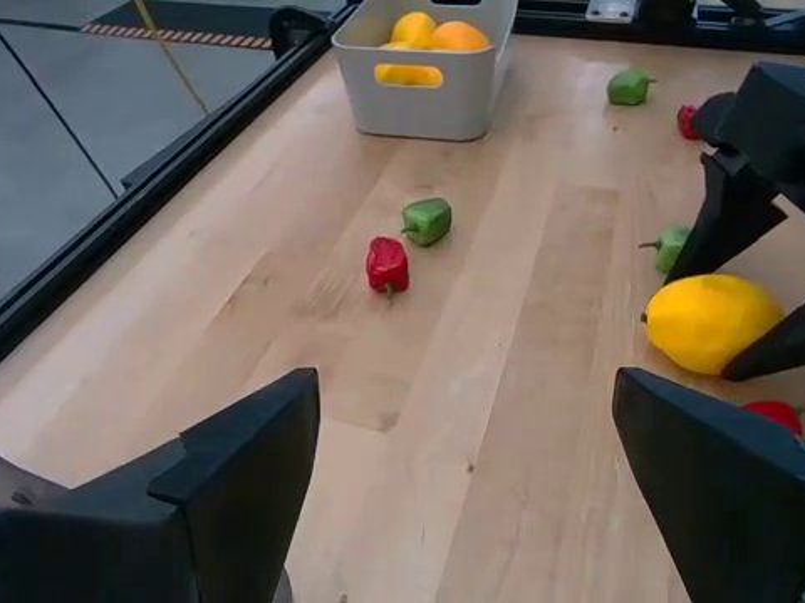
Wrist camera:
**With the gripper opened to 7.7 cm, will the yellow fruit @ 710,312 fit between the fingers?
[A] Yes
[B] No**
[A]

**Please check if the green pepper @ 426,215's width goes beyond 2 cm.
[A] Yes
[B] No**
[A]

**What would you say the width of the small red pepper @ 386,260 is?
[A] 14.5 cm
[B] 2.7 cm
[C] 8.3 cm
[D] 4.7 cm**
[B]

